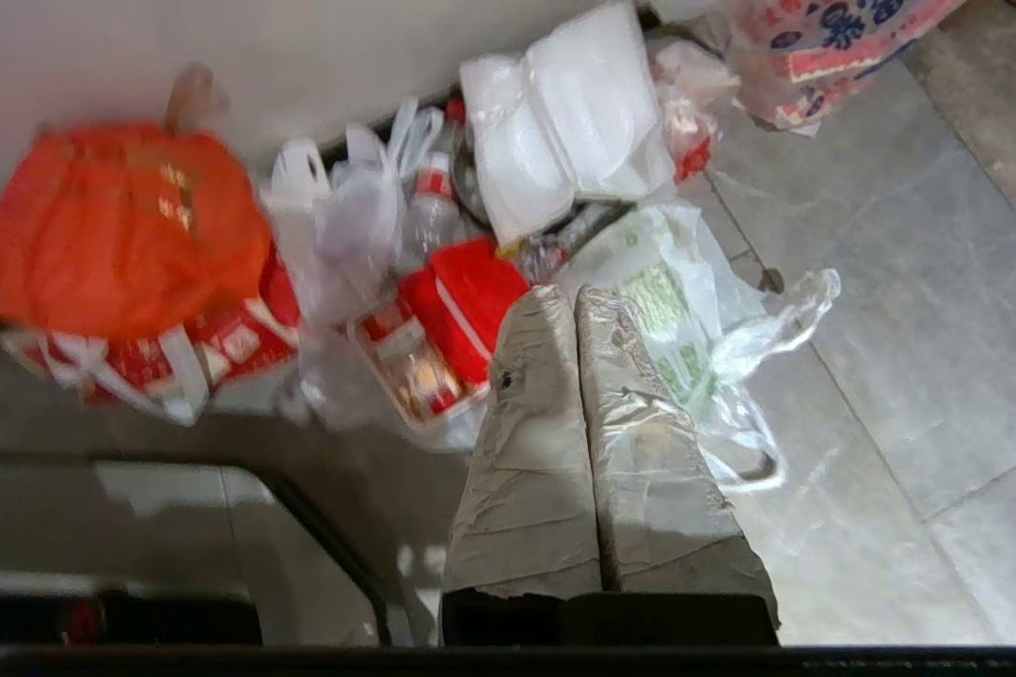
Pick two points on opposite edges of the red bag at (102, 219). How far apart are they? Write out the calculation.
Real size ≈ 19.4 cm
Edges: (63, 132), (155, 337)
Size in pixels = √((155 - 63)² + (337 - 132)²) = 225 px
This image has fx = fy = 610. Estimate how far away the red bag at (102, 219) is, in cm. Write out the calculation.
Depth = focal length × real size / size in pixels = 610 × 19.4 / 225 = 52.6 cm
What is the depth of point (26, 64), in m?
0.496
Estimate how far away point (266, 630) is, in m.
0.484
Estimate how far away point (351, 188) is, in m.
0.764
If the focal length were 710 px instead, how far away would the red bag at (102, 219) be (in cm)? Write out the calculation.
Depth = focal length × real size / size in pixels = 710 × 19.4 / 225 = 61.2 cm
